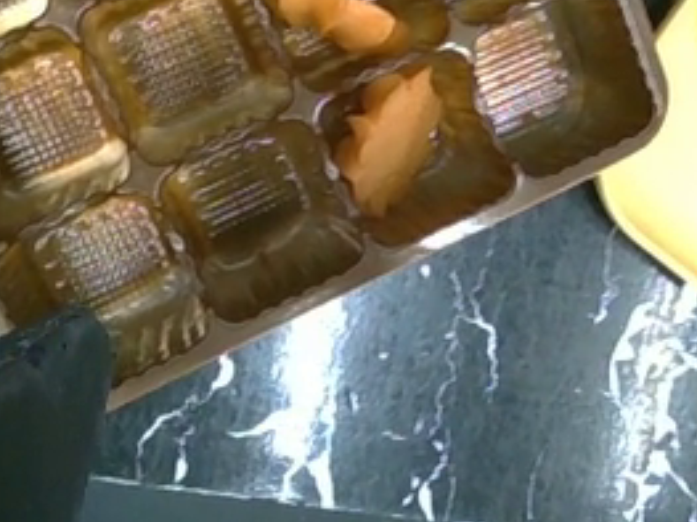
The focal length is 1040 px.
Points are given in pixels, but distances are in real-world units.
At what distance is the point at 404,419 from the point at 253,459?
0.049 meters

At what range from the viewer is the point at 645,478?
354 mm

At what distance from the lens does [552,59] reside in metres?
0.279

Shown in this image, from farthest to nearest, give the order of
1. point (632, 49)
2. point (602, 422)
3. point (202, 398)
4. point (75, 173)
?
1. point (602, 422)
2. point (202, 398)
3. point (75, 173)
4. point (632, 49)

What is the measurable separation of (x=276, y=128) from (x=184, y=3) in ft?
0.157

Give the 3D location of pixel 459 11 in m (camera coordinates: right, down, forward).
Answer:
(0.029, -0.065, 0.265)

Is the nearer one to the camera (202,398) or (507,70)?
(507,70)

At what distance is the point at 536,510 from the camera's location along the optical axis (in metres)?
0.348

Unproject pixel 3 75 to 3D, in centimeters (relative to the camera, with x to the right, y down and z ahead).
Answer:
(-9.0, -4.9, 27.7)

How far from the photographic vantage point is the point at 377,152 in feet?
0.884

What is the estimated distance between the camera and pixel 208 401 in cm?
32.2

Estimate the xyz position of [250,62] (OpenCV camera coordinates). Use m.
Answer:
(-0.026, -0.054, 0.278)

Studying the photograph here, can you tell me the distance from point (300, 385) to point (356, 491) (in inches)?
1.59

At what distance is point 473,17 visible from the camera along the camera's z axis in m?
0.263

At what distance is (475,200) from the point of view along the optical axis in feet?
0.881

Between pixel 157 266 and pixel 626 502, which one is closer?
pixel 157 266

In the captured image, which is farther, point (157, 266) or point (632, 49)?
point (157, 266)

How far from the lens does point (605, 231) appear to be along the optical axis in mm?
333

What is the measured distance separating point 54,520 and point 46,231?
157 mm

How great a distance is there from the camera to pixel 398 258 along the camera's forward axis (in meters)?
0.263

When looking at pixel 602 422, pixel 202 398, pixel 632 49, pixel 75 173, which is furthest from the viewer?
pixel 602 422

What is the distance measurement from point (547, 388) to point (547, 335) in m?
0.018
